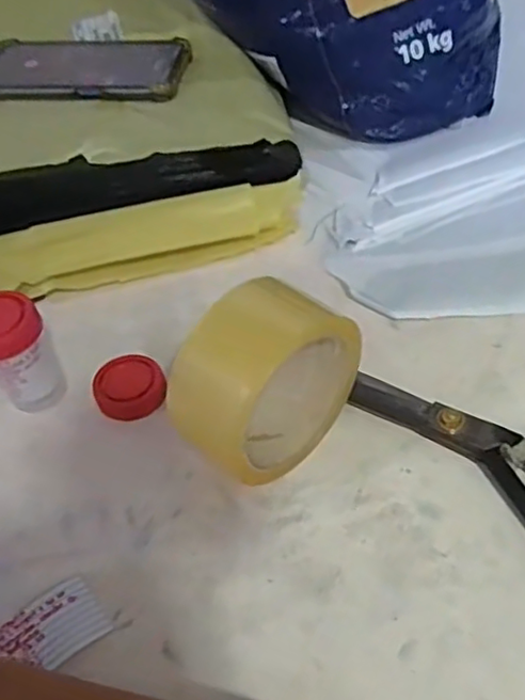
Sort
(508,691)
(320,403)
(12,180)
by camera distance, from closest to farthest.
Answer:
(508,691) < (320,403) < (12,180)

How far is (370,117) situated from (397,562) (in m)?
0.366

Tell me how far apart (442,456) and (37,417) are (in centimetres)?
25.0

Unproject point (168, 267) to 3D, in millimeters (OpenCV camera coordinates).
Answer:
(-67, -59, 506)

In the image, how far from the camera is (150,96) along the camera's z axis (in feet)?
1.799

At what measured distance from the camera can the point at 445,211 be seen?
518 mm

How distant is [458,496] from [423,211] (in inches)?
9.77

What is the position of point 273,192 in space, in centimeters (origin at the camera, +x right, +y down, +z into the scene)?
(1.0, -11.4, 51.0)

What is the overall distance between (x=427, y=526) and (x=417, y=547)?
0.045 ft

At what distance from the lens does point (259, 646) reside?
316 millimetres

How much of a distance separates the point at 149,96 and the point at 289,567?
15.05 inches

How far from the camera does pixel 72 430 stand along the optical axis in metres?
0.422

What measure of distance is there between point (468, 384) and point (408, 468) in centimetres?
7.6

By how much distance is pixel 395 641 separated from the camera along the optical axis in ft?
1.018

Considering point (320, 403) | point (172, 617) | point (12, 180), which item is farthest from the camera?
point (12, 180)

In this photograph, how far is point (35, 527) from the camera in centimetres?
38.0

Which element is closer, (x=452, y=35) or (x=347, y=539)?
(x=347, y=539)

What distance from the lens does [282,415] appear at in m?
0.384

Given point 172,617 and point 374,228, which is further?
point 374,228

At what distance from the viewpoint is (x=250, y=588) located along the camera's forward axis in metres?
0.337

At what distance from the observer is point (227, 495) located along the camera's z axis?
376 mm

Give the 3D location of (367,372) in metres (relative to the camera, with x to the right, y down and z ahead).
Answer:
(0.066, 0.015, 0.415)

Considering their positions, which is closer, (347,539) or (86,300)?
(347,539)
